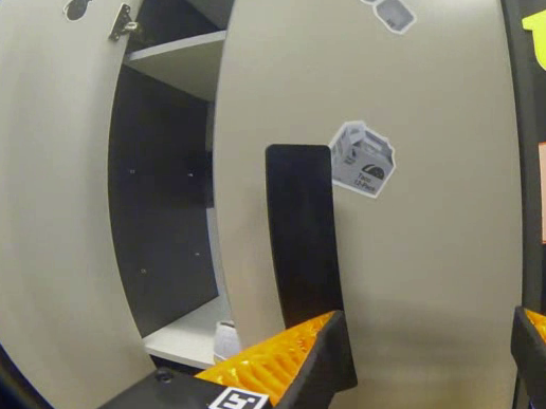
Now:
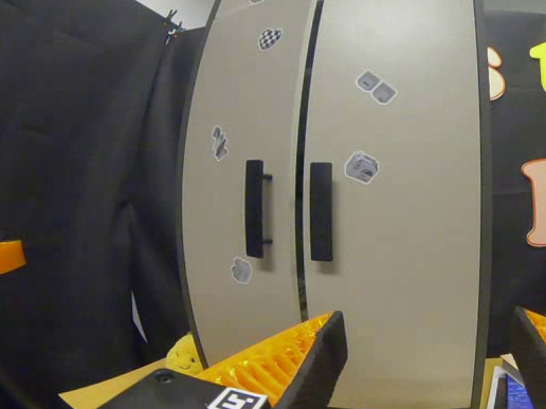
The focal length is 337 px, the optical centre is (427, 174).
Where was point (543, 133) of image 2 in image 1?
out of view
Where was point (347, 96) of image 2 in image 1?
[311, 52]
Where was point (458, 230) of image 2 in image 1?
[493, 255]
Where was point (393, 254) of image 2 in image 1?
[397, 298]
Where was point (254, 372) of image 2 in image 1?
on the gripper
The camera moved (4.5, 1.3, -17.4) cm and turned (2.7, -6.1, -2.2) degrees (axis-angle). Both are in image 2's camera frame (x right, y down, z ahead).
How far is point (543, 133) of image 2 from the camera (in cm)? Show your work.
Same point in image 1: out of view, so can't triangulate
Estimated depth ~ 105.7 cm
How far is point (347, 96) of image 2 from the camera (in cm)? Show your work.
Same point in image 1: (311, 52)
Lens distortion: too large to triangulate
Estimated depth ~ 45.7 cm
